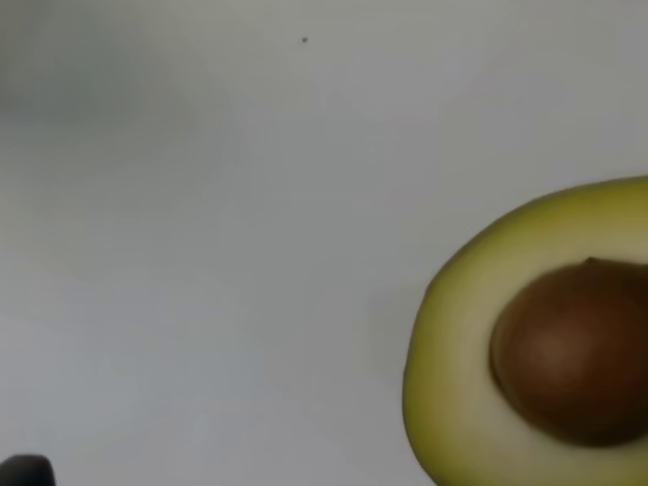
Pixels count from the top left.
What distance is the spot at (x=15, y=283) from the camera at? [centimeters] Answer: 22.2 centimeters
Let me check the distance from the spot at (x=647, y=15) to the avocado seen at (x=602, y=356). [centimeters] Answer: 7.5 centimeters
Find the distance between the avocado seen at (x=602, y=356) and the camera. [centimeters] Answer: 14.2 centimeters
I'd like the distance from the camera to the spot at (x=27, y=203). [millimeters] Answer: 216 millimeters
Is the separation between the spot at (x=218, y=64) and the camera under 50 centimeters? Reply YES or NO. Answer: YES
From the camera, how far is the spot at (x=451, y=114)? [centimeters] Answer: 18.6 centimeters
